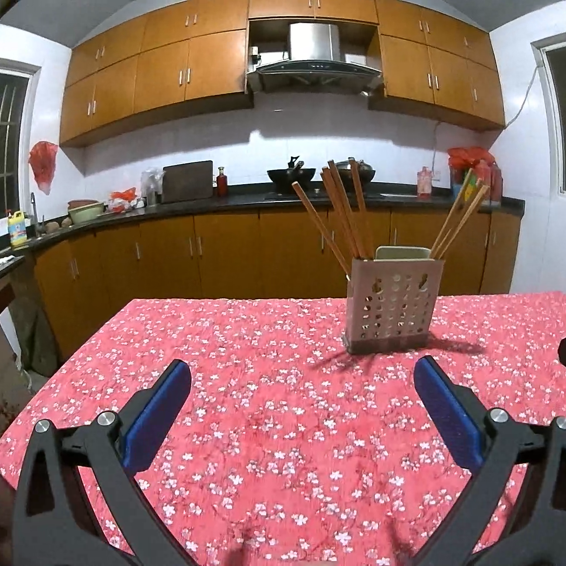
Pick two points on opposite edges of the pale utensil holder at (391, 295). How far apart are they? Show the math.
Physical size ≈ 15.7 cm
Opposite edges: (389, 351), (397, 246)
Size in the image = √((397 − 389)² + (351 − 246)²) = 105 px
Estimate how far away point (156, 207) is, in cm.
164.5
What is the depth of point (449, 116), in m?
1.60
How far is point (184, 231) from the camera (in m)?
1.42
